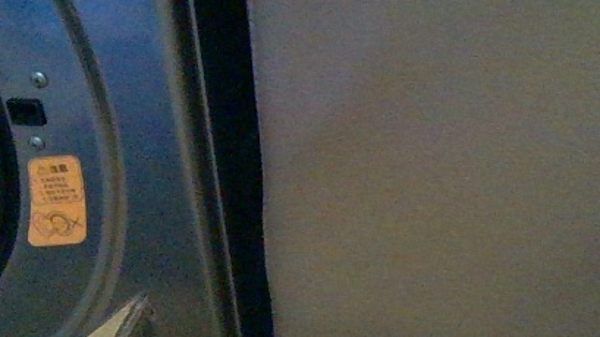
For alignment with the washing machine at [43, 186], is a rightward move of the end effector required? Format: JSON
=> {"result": false}
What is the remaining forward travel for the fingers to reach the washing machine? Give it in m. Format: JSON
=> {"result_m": 0.198}
